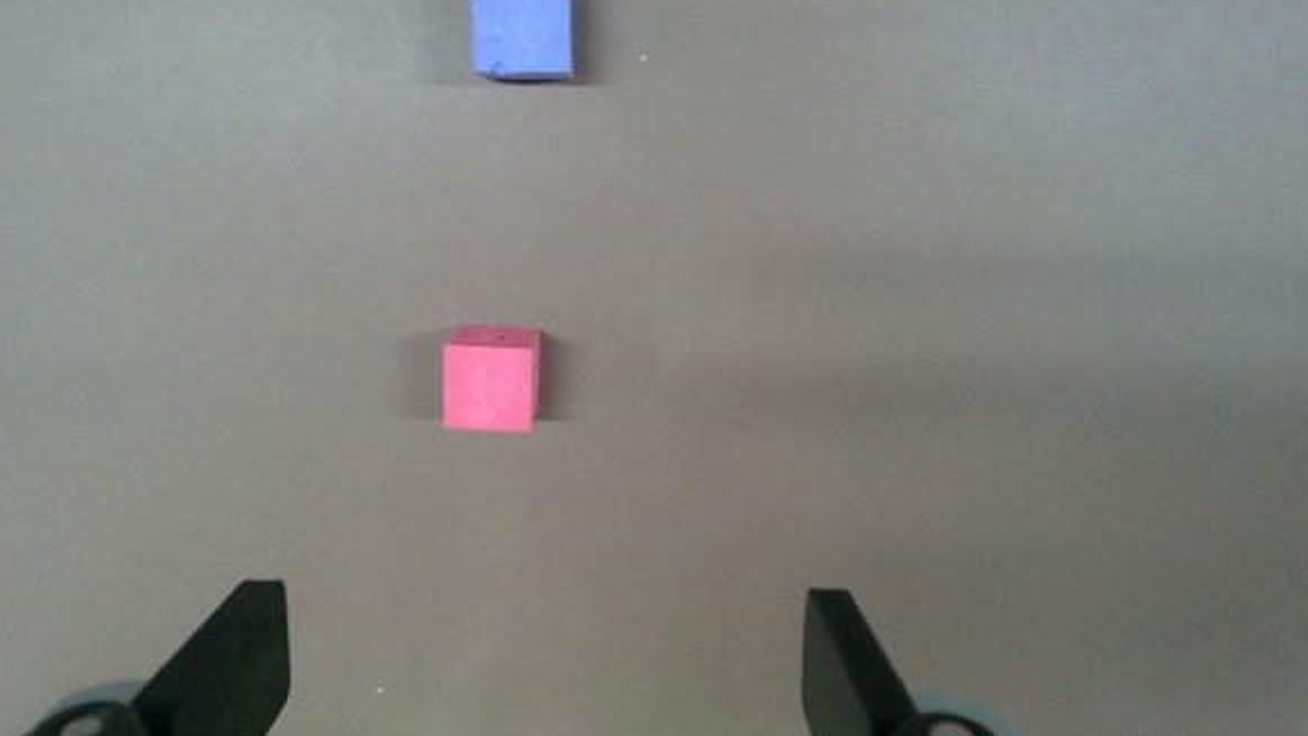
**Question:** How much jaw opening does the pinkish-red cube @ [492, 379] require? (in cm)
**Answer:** 6.7 cm

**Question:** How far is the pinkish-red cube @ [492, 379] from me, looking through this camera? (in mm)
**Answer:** 595 mm

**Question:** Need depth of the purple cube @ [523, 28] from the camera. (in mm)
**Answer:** 549 mm

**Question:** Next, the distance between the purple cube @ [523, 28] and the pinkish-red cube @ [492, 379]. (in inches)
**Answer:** 9.0 in

